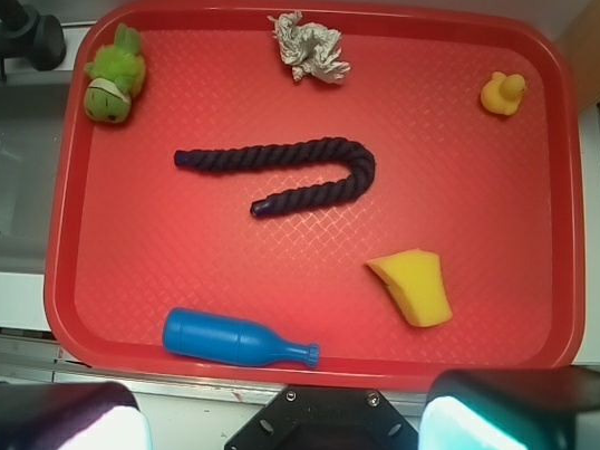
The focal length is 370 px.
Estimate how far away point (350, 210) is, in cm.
29.0
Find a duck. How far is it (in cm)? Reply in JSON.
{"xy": [501, 94], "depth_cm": 28.3}
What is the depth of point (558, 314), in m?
0.27
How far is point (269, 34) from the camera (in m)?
0.31
